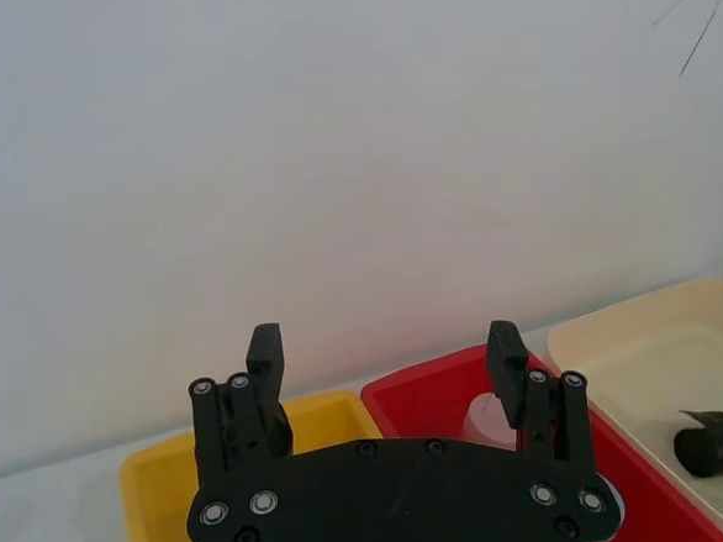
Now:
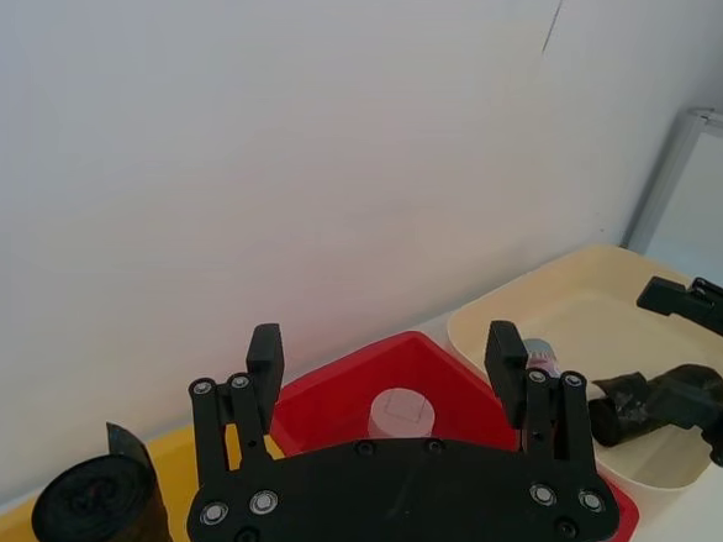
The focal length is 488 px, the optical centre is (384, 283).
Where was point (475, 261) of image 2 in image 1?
[579, 280]
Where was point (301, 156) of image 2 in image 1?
[429, 163]
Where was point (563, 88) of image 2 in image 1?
[695, 112]
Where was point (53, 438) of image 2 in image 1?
[186, 393]
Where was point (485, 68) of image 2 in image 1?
[615, 89]
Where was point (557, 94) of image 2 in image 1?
[687, 118]
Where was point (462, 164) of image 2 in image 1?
[579, 183]
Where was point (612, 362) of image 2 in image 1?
[719, 402]
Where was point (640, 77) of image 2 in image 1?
out of view
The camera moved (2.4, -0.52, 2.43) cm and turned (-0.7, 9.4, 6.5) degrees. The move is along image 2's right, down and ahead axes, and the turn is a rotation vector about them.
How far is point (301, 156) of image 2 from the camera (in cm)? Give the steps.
In image 1: (429, 163)
Lens distortion: small
Corrected for the turn = (429, 163) rotated by (0.7, -9.4, -6.5) degrees = (335, 157)
Parallax in x = 335 - 301 = 34 px
Pixels from centre = 335 - 384 = -49 px
Depth = (focal length × move right - pixels from centre × move ahead) / parallax = (488 × 2.4 - (-49) × 2.43) / 34 = (1171.2 - (-119.07)) / 34 = 1290.27 / 34 = 37.9 cm
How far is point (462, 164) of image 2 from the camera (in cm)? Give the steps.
In image 1: (579, 183)
Lens distortion: small
Corrected for the turn = (579, 183) rotated by (0.7, -9.4, -6.5) degrees = (480, 166)
Parallax in x = 480 - 462 = 18 px
Pixels from centre = 480 - 384 = 96 px
Depth = (focal length × move right - pixels from centre × move ahead) / parallax = (488 × 2.4 - 96 × 2.43) / 18 = (1171.2 - 233.28) / 18 = 937.92 / 18 = 52.1 cm
